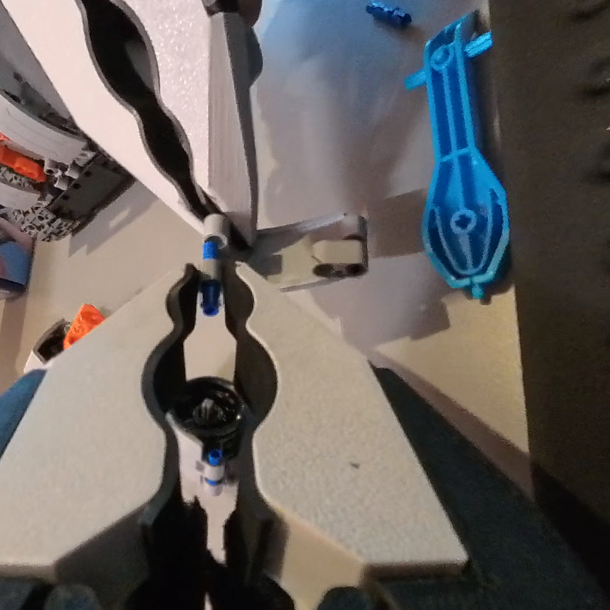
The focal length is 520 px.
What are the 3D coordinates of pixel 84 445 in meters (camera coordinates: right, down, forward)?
(-0.034, 0.021, 0.073)

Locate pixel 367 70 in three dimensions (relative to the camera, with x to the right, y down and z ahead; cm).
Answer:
(2.1, -9.3, 21.7)

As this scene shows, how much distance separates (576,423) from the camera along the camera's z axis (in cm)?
12.5

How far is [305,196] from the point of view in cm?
22.3

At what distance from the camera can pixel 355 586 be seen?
6.3cm

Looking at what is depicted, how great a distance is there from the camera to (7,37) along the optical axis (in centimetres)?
15.0

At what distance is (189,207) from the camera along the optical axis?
155mm

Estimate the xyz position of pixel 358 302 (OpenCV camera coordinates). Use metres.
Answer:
(0.016, -0.001, 0.193)

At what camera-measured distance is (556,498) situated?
0.413 ft

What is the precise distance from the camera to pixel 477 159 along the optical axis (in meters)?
0.165

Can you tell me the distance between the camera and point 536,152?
14.6 centimetres

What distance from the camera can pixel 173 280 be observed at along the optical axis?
0.118 m
